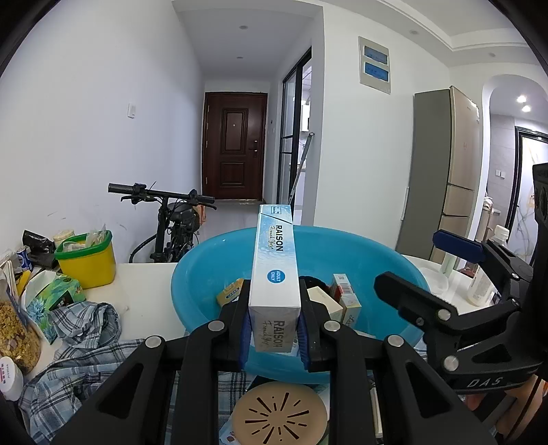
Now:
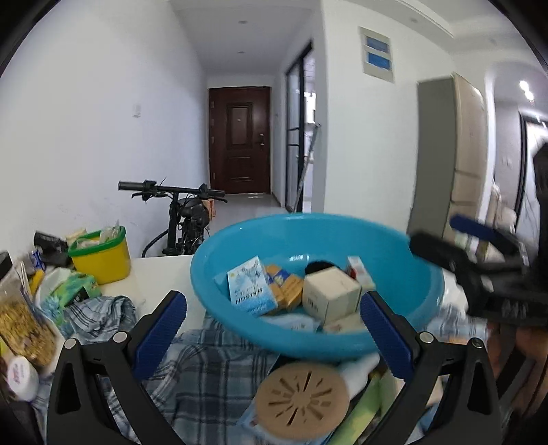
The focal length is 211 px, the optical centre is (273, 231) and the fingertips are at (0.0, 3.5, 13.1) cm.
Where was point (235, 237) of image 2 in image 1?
[219, 248]
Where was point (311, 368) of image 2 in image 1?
[288, 389]
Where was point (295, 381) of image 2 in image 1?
[272, 401]
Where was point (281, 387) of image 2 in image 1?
[257, 405]
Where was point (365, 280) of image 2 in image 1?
[351, 299]
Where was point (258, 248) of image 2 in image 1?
[243, 261]
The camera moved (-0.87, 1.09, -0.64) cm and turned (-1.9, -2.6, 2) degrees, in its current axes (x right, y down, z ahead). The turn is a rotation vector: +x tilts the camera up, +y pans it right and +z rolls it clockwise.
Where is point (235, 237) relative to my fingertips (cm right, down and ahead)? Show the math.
Same point in image 1: (219, 248)
Lens distortion: small
With the camera's turn undone = (219, 248) rotated by (1.9, 2.6, -2) degrees = (230, 243)
Disparity in y = 243 - 237 = 6 px, too small to triangulate
Depth by eye ≈ 35.6 cm
Right of the camera = (x - centre x) * depth / focal length = (235 - 273) * 35.6 / 211 = -6.4 cm
Down from the camera = (y - centre y) * depth / focal length = (237 - 231) * 35.6 / 211 = 1.0 cm
From the fingertips = (right, down, depth) - fingertips = (-6.4, 1.0, 35.6) - (0.0, 3.5, 13.1) = (-6.4, -2.5, 22.5) cm
Between the fingers? no
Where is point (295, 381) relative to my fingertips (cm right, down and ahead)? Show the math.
Same point in image 1: (272, 401)
Lens distortion: too large to triangulate
Depth by eye ≈ 15.2 cm
Right of the camera ≈ 2.0 cm
Down from the camera ≈ 13.4 cm
From the fingertips = (right, down, depth) - fingertips = (2.0, 13.4, 15.2) - (0.0, 3.5, 13.1) = (2.0, 9.9, 2.1) cm
Between the fingers? no
